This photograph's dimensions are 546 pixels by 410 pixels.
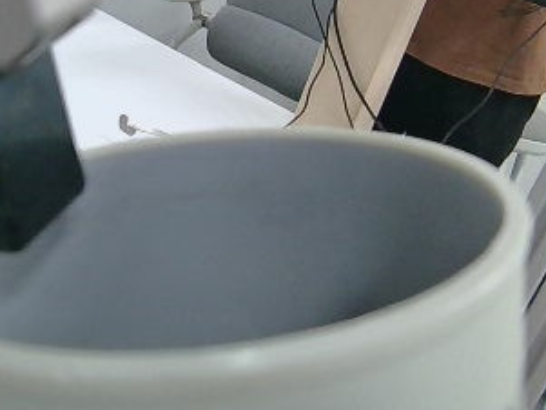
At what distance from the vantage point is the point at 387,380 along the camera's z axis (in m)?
0.099

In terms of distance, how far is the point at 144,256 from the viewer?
166mm

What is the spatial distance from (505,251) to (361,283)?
0.049 metres

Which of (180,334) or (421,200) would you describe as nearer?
(421,200)

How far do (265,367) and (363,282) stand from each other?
2.85 inches

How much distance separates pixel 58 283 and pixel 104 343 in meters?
0.016

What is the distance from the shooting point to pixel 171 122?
1.189 metres

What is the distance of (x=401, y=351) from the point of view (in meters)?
0.100

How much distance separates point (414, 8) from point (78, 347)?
3.770 ft

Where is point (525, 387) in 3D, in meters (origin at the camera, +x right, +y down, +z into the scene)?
(0.164, 0.119, 0.597)

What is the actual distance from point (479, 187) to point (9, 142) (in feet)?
0.250

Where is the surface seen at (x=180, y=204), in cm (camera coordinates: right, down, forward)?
(-1.8, 0.0, 16.4)

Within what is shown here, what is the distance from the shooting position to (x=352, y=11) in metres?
1.246

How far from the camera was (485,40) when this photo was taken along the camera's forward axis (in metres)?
1.557

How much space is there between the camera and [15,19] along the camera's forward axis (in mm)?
123

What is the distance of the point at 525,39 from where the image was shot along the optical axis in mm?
1539

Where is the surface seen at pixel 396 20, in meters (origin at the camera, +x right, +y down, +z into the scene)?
(0.178, -0.267, 1.225)

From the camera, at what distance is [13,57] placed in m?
0.126
